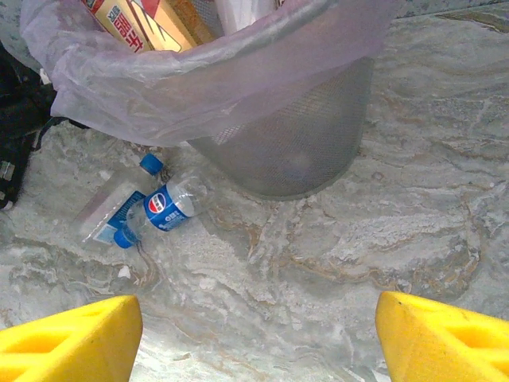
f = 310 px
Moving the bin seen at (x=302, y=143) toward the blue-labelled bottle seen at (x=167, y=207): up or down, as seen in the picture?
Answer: down
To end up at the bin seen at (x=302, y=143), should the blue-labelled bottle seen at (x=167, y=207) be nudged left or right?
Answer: right
